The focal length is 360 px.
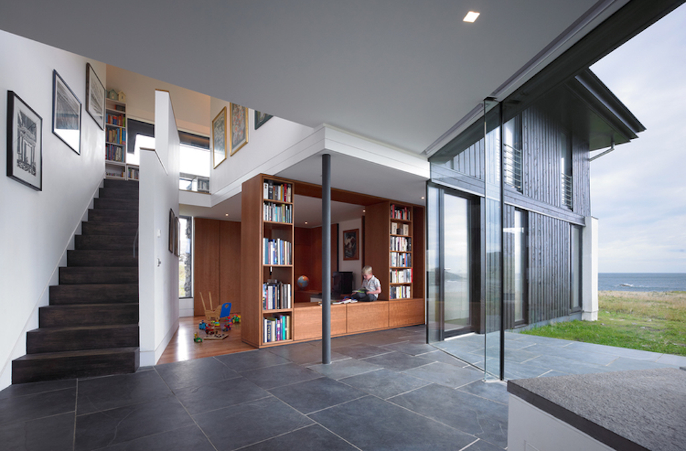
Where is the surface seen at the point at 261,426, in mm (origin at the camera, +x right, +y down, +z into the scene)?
(-608, 1502, 2660)

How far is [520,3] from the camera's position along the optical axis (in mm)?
2094

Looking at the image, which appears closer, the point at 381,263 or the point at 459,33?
the point at 459,33

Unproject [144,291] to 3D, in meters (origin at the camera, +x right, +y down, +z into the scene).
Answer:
(-2.48, 0.82, 4.45)

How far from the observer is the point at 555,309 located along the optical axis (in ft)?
8.93

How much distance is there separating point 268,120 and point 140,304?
3380mm

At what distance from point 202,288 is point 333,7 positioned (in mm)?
8814

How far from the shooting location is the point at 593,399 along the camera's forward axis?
103 cm

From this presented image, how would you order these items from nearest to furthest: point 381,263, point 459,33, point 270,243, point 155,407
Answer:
point 459,33
point 155,407
point 270,243
point 381,263

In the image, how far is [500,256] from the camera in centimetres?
362

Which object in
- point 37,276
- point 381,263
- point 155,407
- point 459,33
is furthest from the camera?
point 381,263

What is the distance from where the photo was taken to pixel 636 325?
194 cm

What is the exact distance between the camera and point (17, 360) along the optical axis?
147 inches

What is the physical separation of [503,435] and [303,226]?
9463 mm

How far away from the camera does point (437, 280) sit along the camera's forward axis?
5.48 metres

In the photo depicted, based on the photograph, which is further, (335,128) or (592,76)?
(335,128)

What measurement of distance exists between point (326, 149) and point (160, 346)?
3.50m

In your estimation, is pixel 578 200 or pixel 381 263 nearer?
pixel 578 200

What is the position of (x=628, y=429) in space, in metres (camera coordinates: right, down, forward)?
(0.69, 0.49, 0.86)

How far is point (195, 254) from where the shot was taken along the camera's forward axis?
9.59m

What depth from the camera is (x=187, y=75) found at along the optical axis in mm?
2957

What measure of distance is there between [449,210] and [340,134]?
6.52ft

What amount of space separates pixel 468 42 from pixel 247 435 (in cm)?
318
